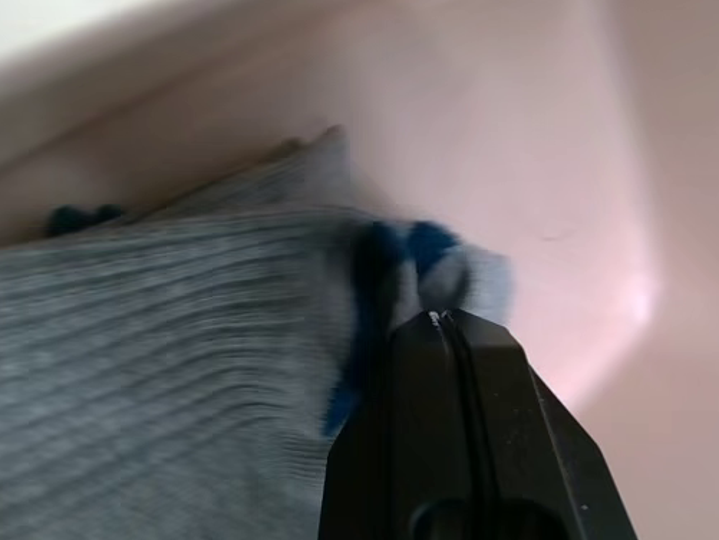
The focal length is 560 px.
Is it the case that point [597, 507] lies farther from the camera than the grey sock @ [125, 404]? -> no
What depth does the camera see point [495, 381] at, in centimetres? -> 6.8cm
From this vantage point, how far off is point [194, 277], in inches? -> 3.5in
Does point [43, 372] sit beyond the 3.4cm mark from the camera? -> yes
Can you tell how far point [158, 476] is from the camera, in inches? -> 3.7in
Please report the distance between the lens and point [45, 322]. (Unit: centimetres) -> 8.0cm
